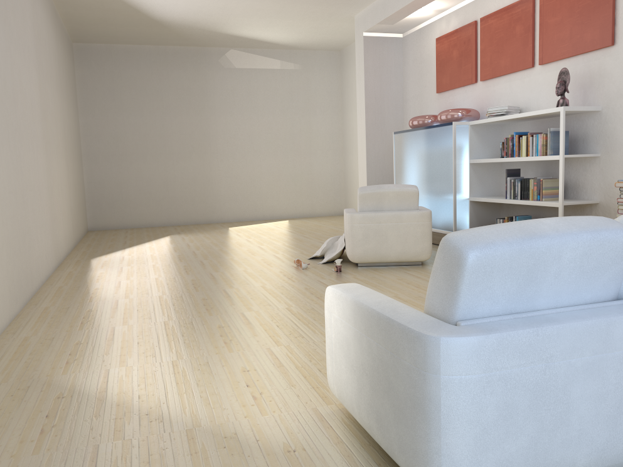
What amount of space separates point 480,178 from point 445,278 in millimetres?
5606

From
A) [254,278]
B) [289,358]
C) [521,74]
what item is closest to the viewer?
[289,358]

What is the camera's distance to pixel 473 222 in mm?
6988

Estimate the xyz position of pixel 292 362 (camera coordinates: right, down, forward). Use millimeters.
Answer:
(-102, 704, 3029)

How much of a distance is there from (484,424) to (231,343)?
2098 mm

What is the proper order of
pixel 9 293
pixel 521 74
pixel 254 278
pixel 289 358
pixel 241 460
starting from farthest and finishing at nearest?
pixel 521 74
pixel 254 278
pixel 9 293
pixel 289 358
pixel 241 460

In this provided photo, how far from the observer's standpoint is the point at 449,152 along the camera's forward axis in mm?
6897

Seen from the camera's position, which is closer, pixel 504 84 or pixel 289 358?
pixel 289 358

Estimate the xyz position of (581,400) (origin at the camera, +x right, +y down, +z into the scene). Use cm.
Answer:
(81, 50, 166)

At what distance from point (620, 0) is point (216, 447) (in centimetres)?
536

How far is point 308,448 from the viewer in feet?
6.85

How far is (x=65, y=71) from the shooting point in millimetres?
8944

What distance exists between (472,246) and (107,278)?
16.1 ft

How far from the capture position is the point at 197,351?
3.27 meters

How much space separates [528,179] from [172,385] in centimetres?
461

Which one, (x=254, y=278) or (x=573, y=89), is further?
(x=573, y=89)

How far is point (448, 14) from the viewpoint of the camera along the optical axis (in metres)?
7.94

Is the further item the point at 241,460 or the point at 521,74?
the point at 521,74

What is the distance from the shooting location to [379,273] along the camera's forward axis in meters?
5.48

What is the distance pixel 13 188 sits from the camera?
4.52 m

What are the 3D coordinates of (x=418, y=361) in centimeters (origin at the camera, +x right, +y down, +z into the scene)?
(31, 37, 160)

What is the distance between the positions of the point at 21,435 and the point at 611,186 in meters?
5.33

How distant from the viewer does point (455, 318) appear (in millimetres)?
1662
